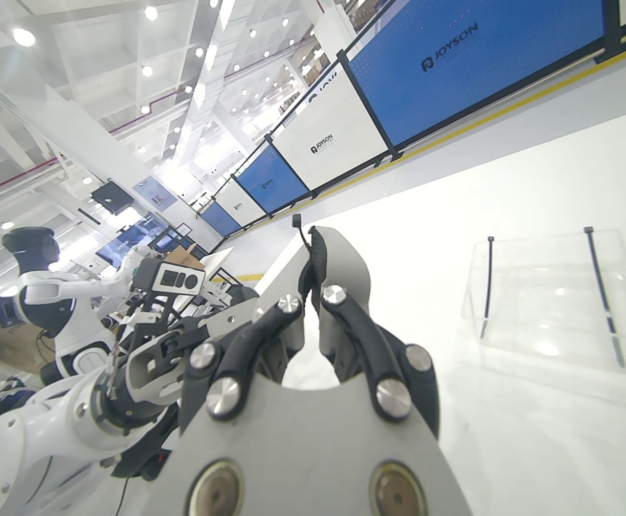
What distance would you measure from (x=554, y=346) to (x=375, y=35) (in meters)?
2.299

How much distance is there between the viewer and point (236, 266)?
3.265 m

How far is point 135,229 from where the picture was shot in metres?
3.608

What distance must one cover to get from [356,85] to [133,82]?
12.915 feet

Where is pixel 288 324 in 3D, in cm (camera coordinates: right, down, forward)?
(-1.5, 3.0, 8.0)

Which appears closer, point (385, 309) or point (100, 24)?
point (385, 309)

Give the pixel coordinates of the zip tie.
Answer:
(297, 222)

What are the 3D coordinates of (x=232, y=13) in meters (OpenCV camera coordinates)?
(-1.521, -3.603, 3.423)

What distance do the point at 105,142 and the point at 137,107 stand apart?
1.141 metres

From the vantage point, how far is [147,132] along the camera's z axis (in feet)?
13.802

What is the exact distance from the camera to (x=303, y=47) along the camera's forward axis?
4769mm

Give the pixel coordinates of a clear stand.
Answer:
[538, 312]

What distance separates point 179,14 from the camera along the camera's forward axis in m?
3.208

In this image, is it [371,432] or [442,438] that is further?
[442,438]

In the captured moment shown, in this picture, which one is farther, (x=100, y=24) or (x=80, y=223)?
(x=80, y=223)

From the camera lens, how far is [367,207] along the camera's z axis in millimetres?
544

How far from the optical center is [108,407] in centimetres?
20.2

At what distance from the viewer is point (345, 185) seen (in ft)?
9.056

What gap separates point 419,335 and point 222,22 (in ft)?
17.076
